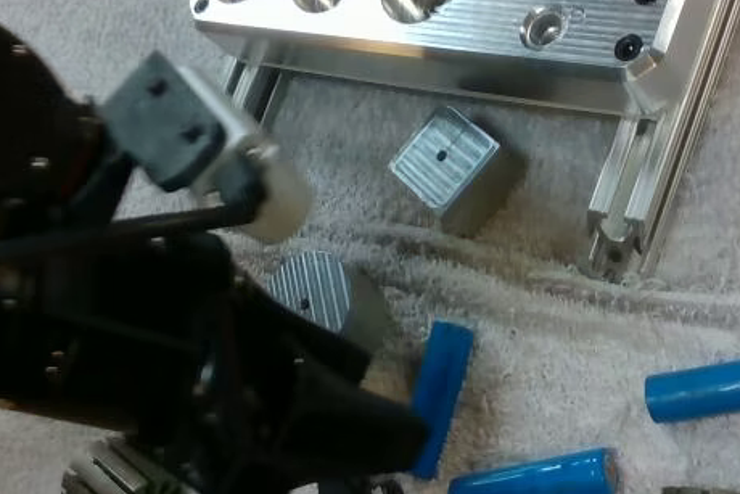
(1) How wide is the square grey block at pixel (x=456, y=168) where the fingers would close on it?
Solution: Roughly 4.7 centimetres.
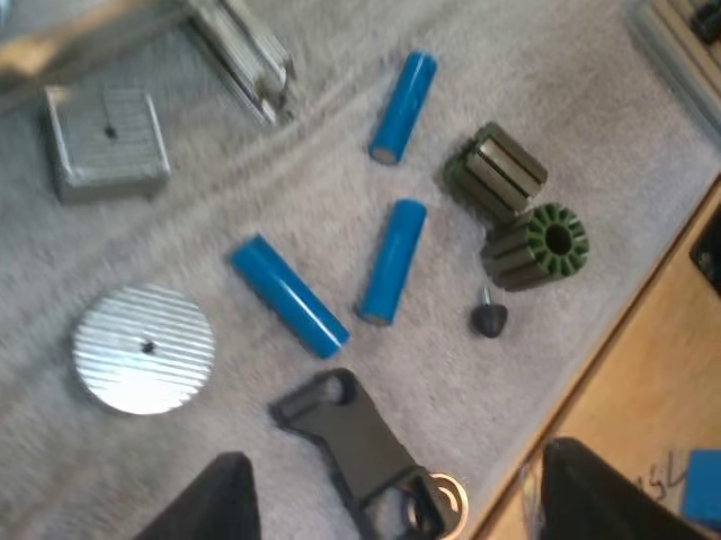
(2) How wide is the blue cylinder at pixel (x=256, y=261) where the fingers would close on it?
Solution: Roughly 1.8 centimetres.
